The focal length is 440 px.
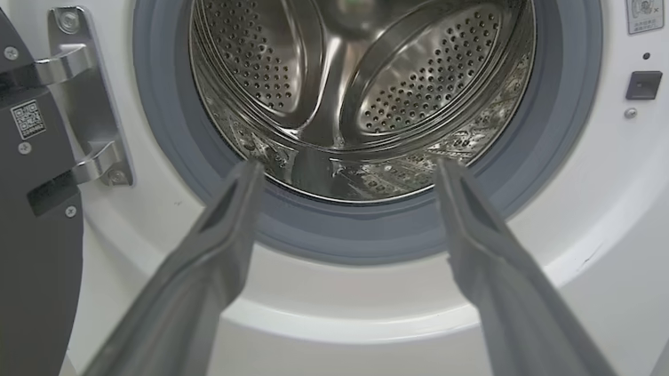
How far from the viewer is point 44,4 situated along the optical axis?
0.961ft

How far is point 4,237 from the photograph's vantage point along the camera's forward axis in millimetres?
276

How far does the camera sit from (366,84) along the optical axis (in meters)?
0.713

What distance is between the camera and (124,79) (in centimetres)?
32.5

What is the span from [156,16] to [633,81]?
347 mm

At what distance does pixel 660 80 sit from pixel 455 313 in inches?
10.59

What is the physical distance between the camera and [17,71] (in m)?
0.265

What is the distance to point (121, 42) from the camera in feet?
1.016

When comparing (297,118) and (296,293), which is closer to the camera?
(296,293)

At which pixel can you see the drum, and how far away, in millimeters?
[362, 33], 667 millimeters

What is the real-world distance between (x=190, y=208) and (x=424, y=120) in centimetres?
46.6

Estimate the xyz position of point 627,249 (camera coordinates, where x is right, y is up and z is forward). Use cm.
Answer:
(25.2, -5.3, 36.7)

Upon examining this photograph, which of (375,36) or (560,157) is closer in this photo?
(560,157)

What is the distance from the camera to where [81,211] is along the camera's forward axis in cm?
32.3

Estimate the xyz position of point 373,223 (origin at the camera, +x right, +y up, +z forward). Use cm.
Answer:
(3.7, -3.4, 42.6)

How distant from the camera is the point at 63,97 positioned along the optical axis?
0.327m

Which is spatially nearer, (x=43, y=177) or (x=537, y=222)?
(x=43, y=177)

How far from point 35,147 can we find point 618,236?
0.442 metres
